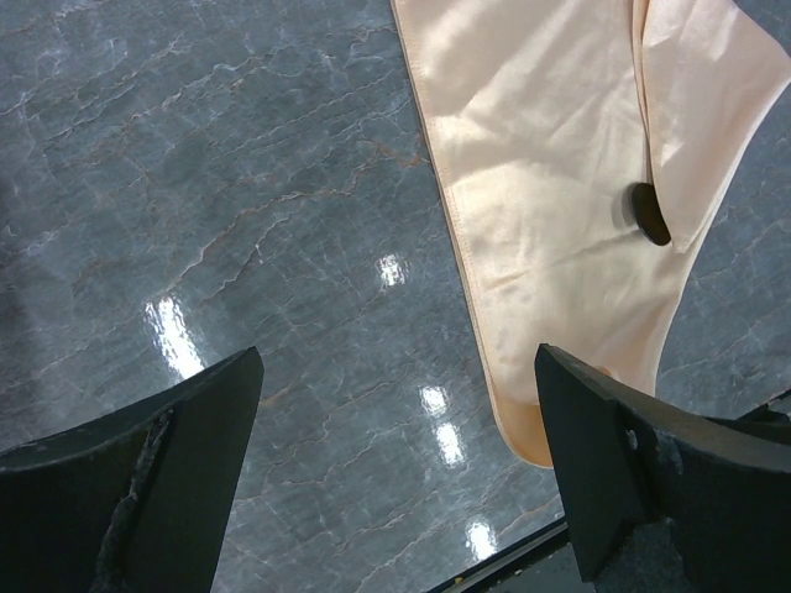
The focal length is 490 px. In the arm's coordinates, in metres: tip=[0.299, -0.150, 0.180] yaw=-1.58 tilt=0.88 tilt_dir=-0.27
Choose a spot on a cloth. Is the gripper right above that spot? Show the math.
Cloth: at (556, 104)
Going straight down, the gripper lands at: (323, 317)
Offset right in the picture ≈ 0.171 m
Offset up in the picture ≈ 0.150 m
Picture right, in the arm's axes = (cos(yaw), sin(yaw)) = (cos(-1.58), sin(-1.58)) = (-0.009, -1.000)
Picture up, in the arm's axes = (-sin(yaw), cos(yaw)) = (1.000, -0.009)
Move = offset right × picture right + offset up × picture up = 0.171 × (-0.009, -1.000) + 0.150 × (1.000, -0.009) = (0.148, -0.172) m
Goal = tip + move = (0.299, -0.150) + (0.148, -0.172) = (0.447, -0.322) m
Length of the move = √(0.148² + (-0.172)²) = 0.227 m
Lined up (within 0.02 m)? 0.227 ≥ 0.02, so no
